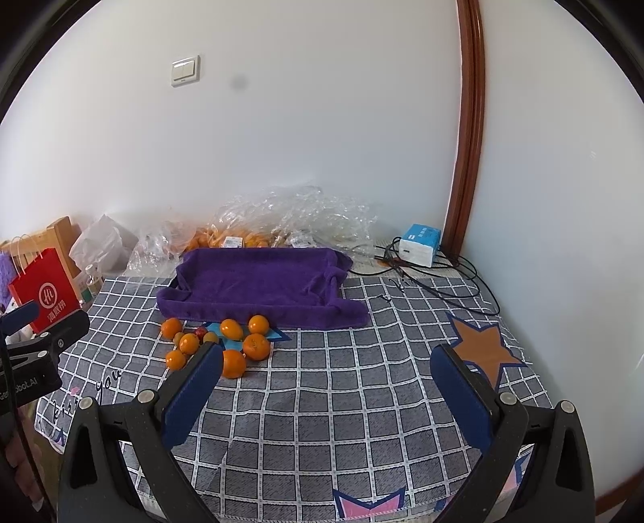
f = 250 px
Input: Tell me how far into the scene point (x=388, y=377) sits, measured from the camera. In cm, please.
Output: Measured from the camera, point (x=388, y=377) is 32.0 centimeters away.
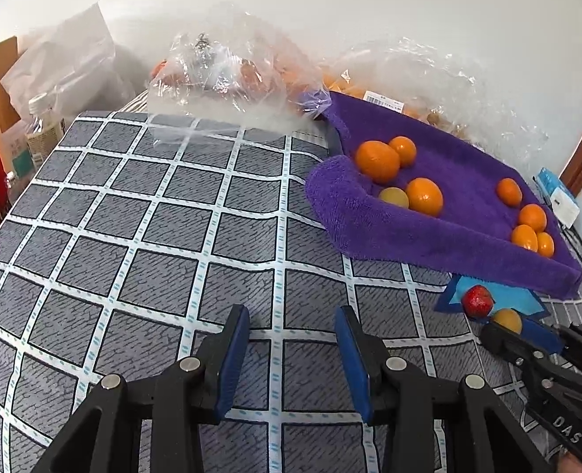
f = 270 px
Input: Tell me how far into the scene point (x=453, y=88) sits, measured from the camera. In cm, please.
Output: Measured from the camera, point (x=453, y=88) is 34.8 centimeters away.
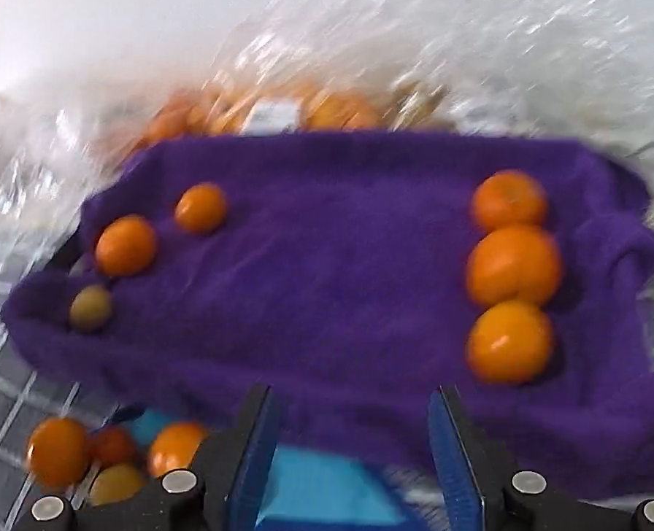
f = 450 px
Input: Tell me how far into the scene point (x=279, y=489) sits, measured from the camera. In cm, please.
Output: Measured from the camera, point (x=279, y=489) is 16.4 centimeters away.
